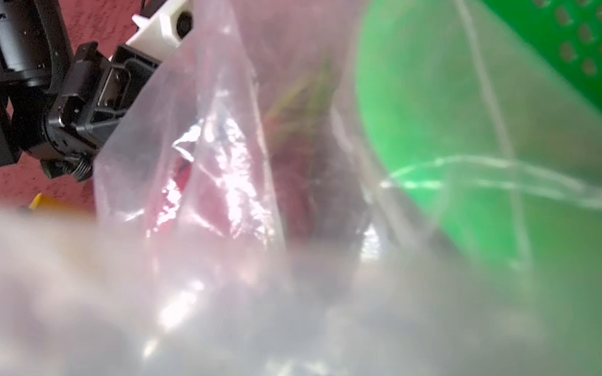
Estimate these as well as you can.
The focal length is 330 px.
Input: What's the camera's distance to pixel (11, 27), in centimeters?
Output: Depth: 24.6 cm.
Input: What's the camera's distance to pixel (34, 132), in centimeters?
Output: Depth: 26.2 cm.
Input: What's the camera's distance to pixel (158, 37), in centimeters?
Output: Depth: 26.2 cm.
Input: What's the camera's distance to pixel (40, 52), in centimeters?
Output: Depth: 25.6 cm.
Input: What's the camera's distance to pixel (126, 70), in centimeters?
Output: Depth: 22.1 cm.
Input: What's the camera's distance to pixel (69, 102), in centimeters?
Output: Depth: 20.5 cm.
